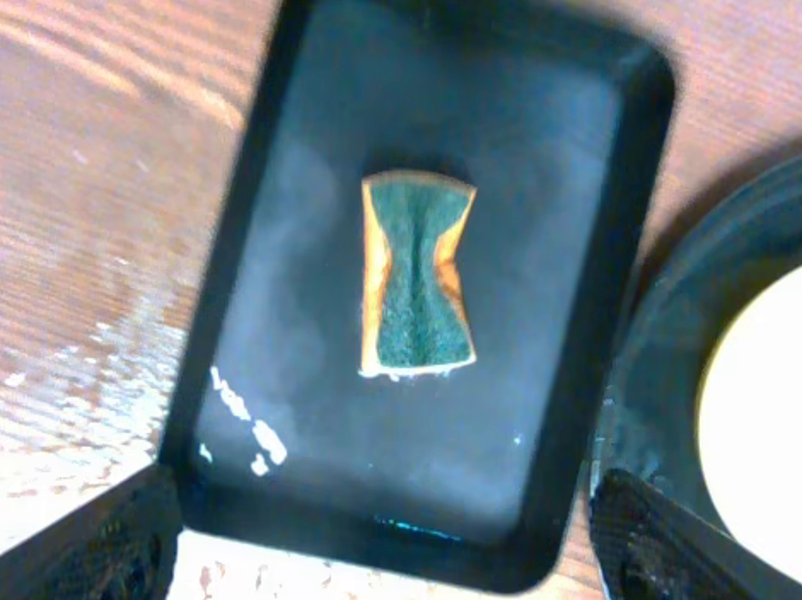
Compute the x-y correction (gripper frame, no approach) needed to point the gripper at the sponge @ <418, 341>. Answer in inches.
0.6 in to the right; 2.2 in down

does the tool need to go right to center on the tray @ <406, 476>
Yes

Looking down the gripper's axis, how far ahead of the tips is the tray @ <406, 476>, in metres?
0.144 m

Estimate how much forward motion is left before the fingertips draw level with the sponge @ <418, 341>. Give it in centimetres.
14.9 cm

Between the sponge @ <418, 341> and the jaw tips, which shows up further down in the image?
The jaw tips

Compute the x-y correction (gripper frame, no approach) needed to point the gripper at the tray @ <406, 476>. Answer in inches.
0.4 in to the right; 5.2 in down

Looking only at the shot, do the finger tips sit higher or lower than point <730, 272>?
Lower

